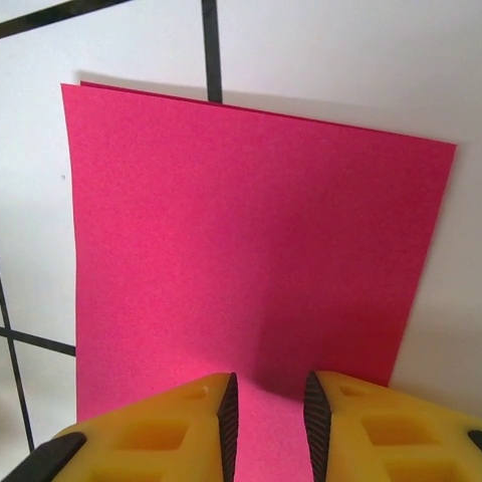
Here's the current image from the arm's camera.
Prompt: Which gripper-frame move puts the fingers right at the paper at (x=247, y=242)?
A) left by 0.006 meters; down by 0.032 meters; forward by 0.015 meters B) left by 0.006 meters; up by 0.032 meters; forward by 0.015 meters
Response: B

